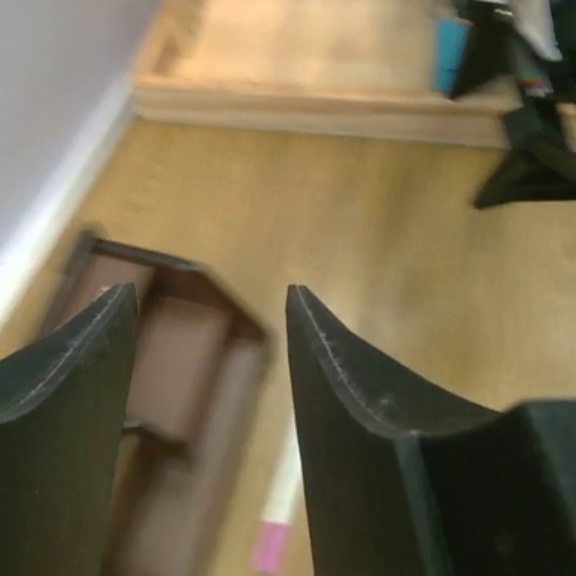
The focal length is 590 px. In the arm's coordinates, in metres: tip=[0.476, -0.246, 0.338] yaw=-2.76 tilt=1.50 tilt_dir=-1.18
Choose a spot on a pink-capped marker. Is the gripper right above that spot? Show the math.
Pink-capped marker: pixel (285, 485)
Going straight down, the gripper lands at: (285, 514)
Offset right in the image ~ 0.001 m
Offset up in the image ~ 0.019 m
Image right, in the arm's axes = (cos(yaw), sin(yaw)) = (cos(-2.76), sin(-2.76)) = (-0.928, -0.372)
Image up, in the arm's axes = (-sin(yaw), cos(yaw)) = (0.372, -0.928)
Move = offset right * image right + offset up * image up = 0.001 * (-0.928, -0.372) + 0.019 * (0.372, -0.928) = (0.006, -0.018) m
Target = tip + move = (0.476, -0.246) + (0.006, -0.018) = (0.482, -0.264) m
Length of the move = sqrt(0.006**2 + (-0.018)**2) = 0.019 m
Lined up (within 0.02 m)? 0.019 < 0.02, so yes
